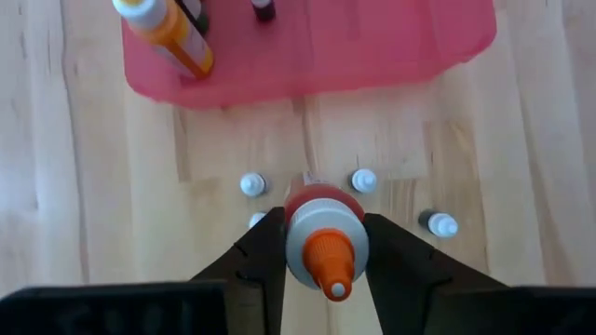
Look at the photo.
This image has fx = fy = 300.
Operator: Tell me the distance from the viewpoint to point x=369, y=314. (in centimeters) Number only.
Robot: 25.8
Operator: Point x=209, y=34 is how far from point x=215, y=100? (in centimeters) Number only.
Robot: 6.1
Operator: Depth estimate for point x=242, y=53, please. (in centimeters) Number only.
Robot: 27.1
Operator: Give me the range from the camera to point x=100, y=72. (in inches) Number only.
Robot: 10.9
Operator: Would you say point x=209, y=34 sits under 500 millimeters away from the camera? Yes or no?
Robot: yes
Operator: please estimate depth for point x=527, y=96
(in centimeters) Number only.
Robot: 26.0
